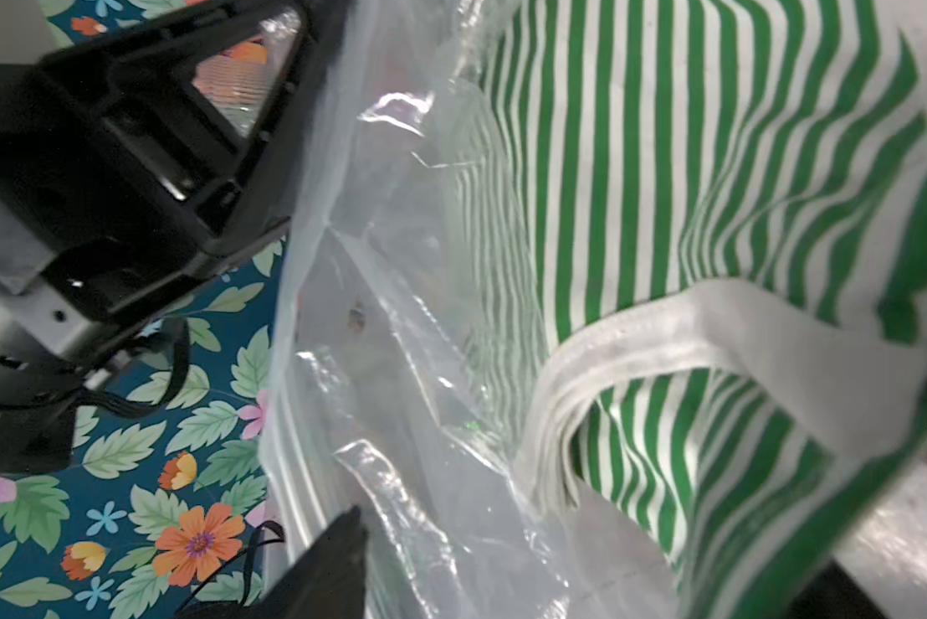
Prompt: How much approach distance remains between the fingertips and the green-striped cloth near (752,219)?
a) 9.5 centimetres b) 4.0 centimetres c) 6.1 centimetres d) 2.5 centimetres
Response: b

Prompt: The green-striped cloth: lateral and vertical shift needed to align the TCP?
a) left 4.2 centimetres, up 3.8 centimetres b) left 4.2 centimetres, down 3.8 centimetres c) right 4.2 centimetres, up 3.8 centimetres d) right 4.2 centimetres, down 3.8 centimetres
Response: c

